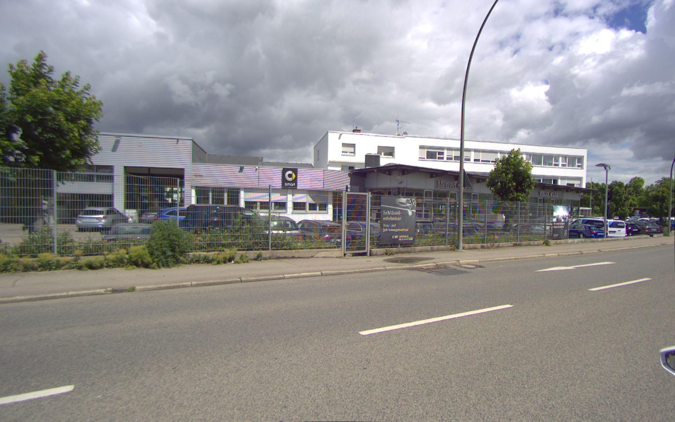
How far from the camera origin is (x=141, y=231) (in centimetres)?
868

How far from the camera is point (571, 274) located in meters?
8.83

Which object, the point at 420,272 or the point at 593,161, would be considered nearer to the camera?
the point at 420,272

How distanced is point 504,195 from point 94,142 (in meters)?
19.4

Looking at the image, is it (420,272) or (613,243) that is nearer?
(420,272)

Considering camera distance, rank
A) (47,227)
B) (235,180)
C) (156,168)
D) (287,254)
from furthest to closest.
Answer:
(156,168), (235,180), (287,254), (47,227)

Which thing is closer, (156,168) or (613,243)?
(613,243)

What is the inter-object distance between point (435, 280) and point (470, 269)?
233 cm

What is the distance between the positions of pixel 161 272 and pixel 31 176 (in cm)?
488

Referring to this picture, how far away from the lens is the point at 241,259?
9721mm

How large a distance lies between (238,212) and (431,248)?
25.0 ft

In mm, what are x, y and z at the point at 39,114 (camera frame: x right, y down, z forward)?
(-7473, -2369, 8597)

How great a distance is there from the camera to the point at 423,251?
1260 cm

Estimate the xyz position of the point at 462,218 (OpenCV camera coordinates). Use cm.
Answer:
(522, 20, 1482)

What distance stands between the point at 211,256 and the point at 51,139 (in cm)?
506

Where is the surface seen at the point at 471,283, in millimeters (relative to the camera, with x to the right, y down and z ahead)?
(2833, 1460, 7459)

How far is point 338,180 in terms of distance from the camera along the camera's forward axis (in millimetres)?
30009

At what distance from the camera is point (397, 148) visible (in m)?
43.9

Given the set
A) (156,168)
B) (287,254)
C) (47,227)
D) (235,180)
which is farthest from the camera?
(156,168)

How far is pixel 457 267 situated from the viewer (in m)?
9.86

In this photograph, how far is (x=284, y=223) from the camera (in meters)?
11.1

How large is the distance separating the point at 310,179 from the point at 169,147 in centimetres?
1103

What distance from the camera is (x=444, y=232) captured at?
14.4m
